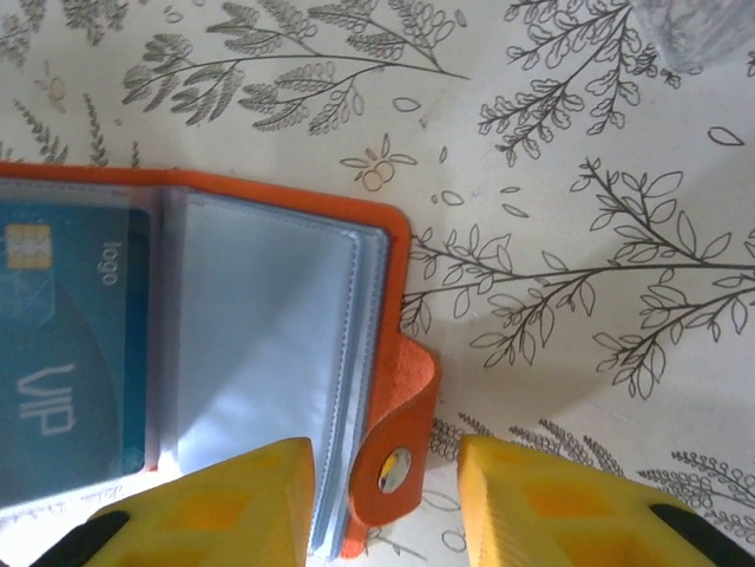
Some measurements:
Q1. If the gripper is at the image centre, which way, left or right, must it move in the image to reach the dark blue credit card at <74, 260>?
A1. Left.

Q2. Which direction, left or right, would you tug the dark blue credit card at <74, 260> to get it nearer the middle of the image?
A2. Right.

